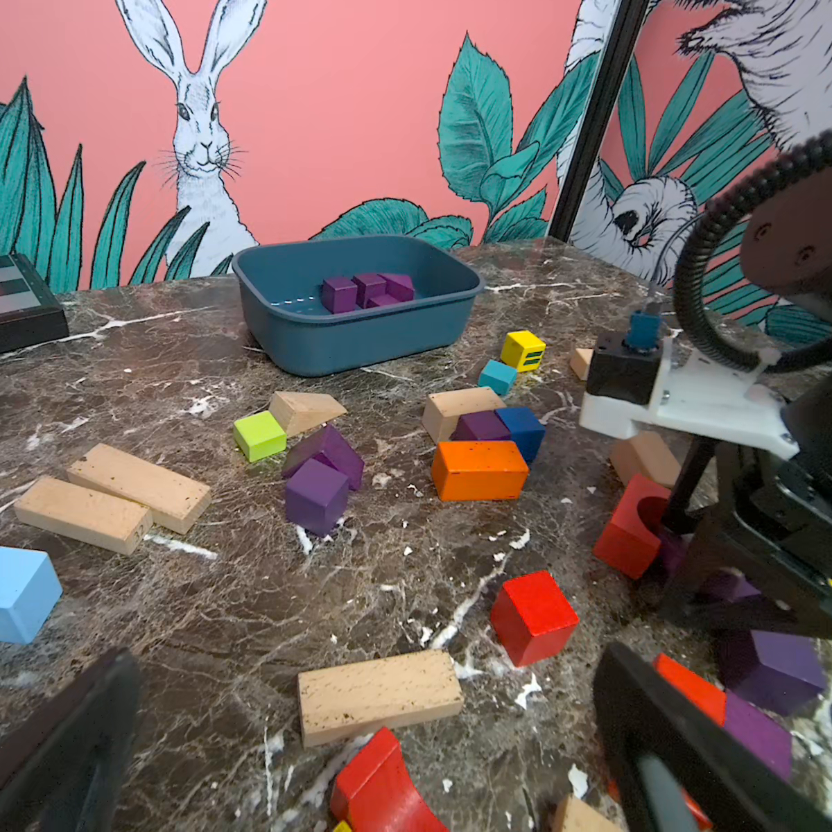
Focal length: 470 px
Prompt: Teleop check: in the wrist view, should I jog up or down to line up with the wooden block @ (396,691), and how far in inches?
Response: 4.7 inches down

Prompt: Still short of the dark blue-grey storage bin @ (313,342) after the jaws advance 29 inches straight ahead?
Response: No

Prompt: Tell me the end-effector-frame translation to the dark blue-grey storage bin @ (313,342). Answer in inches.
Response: 1.7 inches left, 2.0 inches down, 12.7 inches forward

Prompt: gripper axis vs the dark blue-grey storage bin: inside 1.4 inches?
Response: No

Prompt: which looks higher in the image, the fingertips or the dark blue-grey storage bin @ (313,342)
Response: The dark blue-grey storage bin @ (313,342)

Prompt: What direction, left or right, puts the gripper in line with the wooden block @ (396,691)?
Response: Right

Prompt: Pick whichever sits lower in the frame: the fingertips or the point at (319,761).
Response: The point at (319,761)

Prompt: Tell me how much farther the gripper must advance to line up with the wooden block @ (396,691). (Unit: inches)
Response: 2.9 inches

